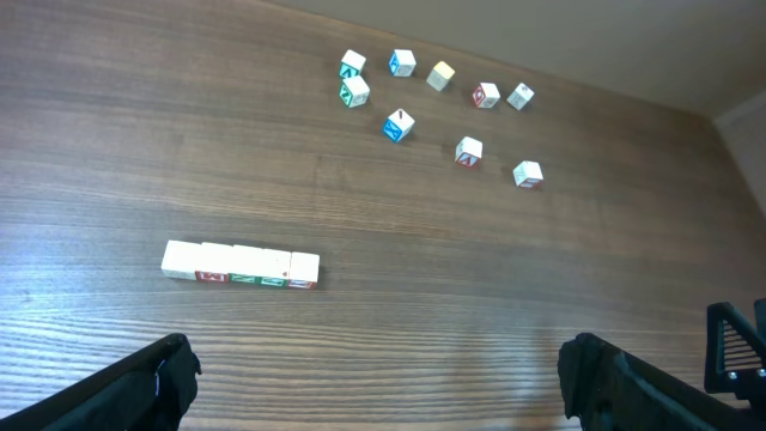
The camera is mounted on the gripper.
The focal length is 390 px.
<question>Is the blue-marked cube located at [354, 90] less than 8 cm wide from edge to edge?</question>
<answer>yes</answer>
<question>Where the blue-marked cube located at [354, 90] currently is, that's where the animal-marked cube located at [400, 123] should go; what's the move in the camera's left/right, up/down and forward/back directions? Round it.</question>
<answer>6 cm left, 5 cm up and 0 cm back</answer>
